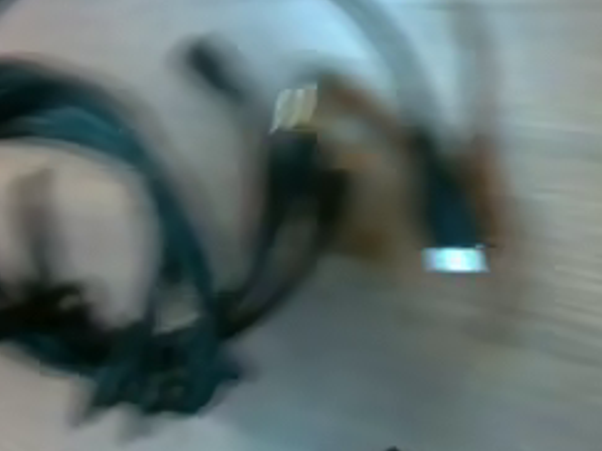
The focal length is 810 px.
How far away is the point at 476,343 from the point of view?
11.06 inches

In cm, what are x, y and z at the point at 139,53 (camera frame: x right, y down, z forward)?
(-6.8, -7.6, 37.6)

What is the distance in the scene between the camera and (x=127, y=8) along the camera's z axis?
1.241 ft

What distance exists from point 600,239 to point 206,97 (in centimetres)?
17.9

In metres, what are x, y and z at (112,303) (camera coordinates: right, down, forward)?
(-0.084, 0.036, 0.399)

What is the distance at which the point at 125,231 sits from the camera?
39.0cm

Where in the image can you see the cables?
[55, 244]

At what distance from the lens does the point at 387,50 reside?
0.29 metres

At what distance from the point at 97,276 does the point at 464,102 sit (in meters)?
0.21

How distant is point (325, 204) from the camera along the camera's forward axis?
317 mm

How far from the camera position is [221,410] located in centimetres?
36.1

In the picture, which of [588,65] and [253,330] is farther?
[253,330]

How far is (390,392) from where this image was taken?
306mm

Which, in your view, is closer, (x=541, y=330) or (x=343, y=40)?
(x=541, y=330)

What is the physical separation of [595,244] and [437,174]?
0.205 feet

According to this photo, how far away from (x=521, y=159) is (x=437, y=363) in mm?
81

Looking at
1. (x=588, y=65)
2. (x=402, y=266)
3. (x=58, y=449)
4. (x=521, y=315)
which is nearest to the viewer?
(x=588, y=65)

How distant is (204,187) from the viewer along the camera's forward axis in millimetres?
357
